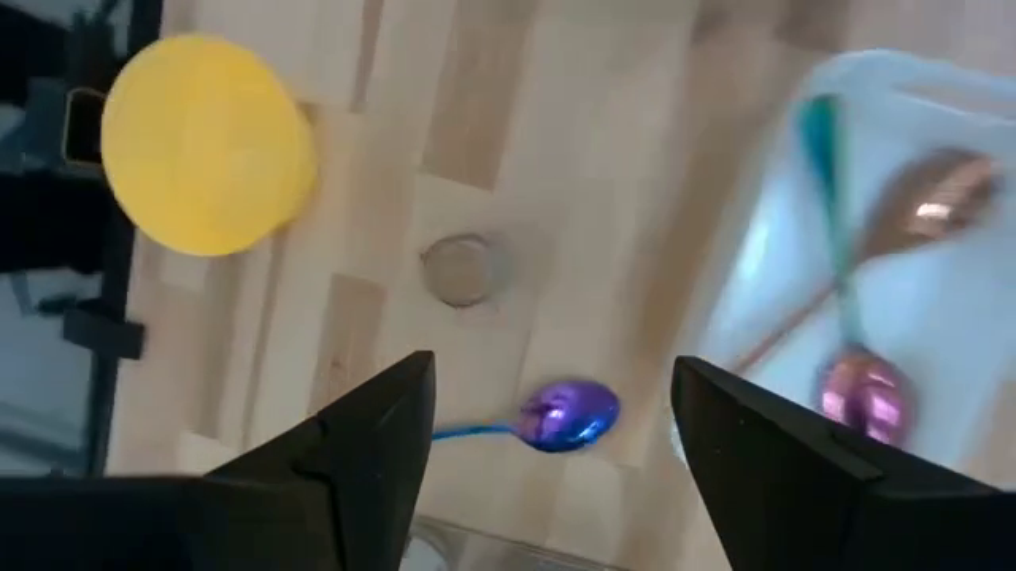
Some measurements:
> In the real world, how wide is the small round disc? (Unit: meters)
0.04
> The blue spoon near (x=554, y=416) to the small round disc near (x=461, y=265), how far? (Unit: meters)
0.11
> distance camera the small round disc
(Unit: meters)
0.27
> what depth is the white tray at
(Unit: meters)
0.29
